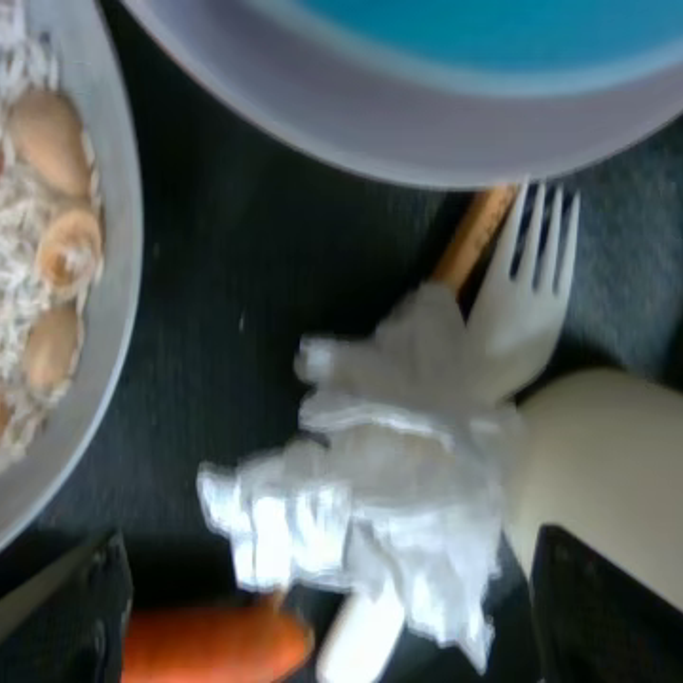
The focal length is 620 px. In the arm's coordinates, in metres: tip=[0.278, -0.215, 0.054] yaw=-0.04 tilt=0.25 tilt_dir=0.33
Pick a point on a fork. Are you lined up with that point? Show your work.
Fork: pixel (516, 315)
Spot straight below the gripper: (296, 460)
Gap right in the picture ≈ 0.056 m
Gap up in the picture ≈ 0.020 m
Picture right, in the arm's axes = (cos(yaw), sin(yaw)) = (cos(-0.04), sin(-0.04)) = (0.999, -0.040)
Picture up, in the arm's axes = (-sin(yaw), cos(yaw)) = (0.040, 0.999)
Move = gap right × picture right + gap up × picture up = 0.056 × (0.999, -0.040) + 0.020 × (0.040, 0.999) = (0.057, 0.018) m
Goal = tip + move = (0.278, -0.215) + (0.057, 0.018) = (0.335, -0.197) m
Length of the move = √(0.057² + 0.018²) = 0.060 m
Lined up (within 0.02 m)? 0.060 ≥ 0.02, so no
